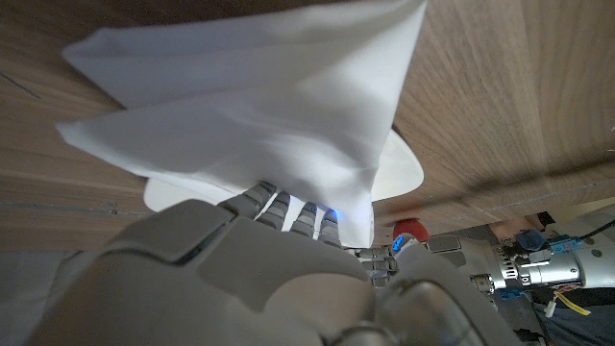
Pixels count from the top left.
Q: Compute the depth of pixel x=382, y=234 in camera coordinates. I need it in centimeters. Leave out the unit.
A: 45.7
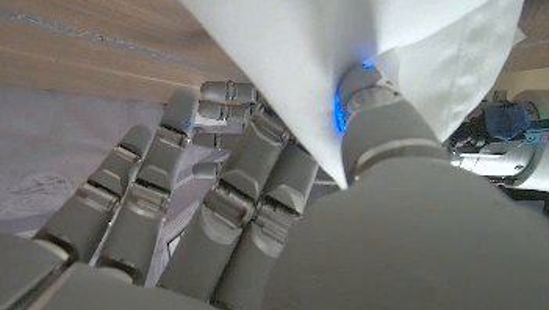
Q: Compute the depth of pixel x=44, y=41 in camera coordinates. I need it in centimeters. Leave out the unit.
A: 30.2
